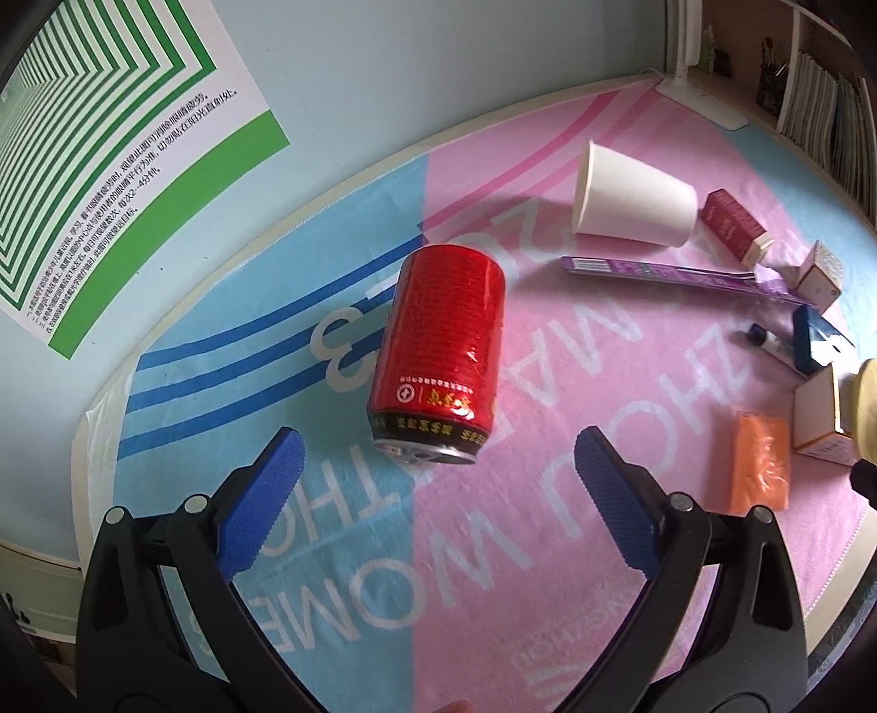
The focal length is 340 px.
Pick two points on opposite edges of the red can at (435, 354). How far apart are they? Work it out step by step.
True size ≈ 6.0 cm
Edge pixels: (380, 348), (499, 361)
Apparent size = √((499 - 380)² + (361 - 348)²) = 120 px
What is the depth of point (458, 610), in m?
0.146
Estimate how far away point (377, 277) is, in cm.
26.6
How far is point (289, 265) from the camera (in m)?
0.305
